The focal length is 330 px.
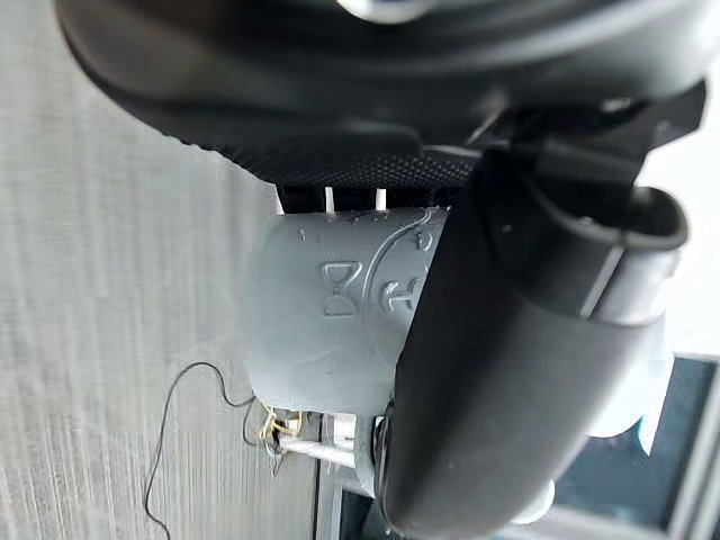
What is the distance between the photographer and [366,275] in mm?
85

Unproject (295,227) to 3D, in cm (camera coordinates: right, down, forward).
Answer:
(-2.3, -1.6, 9.5)

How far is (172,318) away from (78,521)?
0.520 metres

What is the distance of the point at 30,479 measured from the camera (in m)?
0.660

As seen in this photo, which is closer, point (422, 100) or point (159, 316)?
point (422, 100)

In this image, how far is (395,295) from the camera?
0.270ft

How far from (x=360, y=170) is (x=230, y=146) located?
0.028 m

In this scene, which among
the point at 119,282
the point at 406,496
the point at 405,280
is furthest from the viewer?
the point at 119,282

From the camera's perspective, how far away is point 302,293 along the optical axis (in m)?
0.087

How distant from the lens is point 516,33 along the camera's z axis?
36 millimetres

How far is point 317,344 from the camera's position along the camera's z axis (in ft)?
0.281

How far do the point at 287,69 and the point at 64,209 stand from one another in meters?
0.904

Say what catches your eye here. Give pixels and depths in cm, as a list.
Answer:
- cup (333,326): 8.5 cm

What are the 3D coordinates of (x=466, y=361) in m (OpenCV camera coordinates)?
(0.013, 0.011, 0.047)

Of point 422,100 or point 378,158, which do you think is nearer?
point 422,100

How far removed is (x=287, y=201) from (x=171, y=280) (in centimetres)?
101.5

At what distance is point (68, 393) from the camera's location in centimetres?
72.1

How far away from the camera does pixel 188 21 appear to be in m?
0.037
